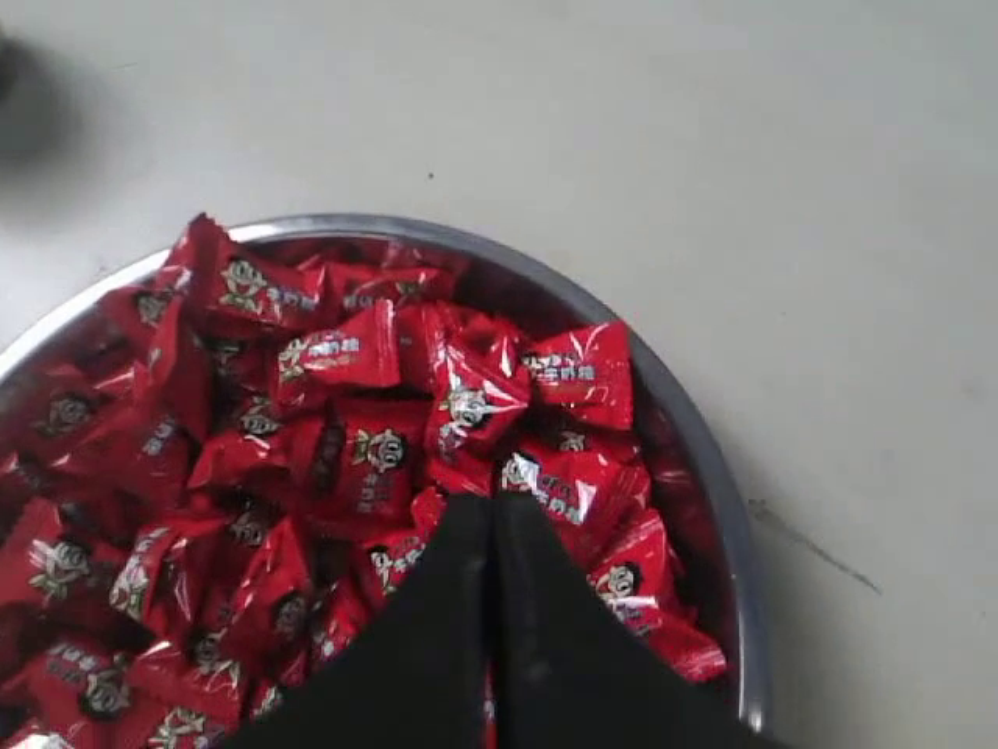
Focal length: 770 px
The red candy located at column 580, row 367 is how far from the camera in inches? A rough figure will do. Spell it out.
eight inches

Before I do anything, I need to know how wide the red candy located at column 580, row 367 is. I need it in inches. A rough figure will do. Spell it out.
one inch

